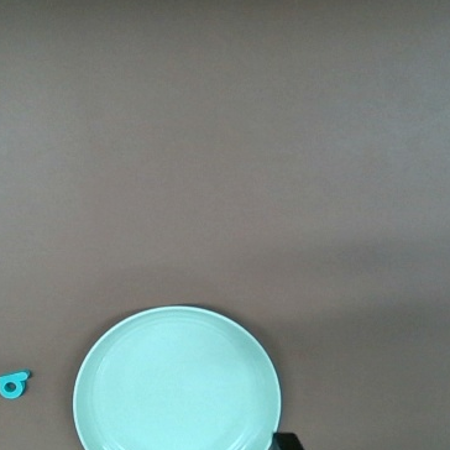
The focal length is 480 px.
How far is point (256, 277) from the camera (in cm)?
46.2
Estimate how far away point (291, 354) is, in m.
0.474
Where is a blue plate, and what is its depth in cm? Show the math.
Position in the image: (177, 391)
Opposite edges: (73, 403), (280, 403)
Apparent size = 280 − 73 = 207 px
True size ≈ 19.7 cm
Depth = focal length × true size ÷ apparent size = 480 × 19.7 ÷ 207 = 45.7 cm
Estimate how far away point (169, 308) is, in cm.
44.1
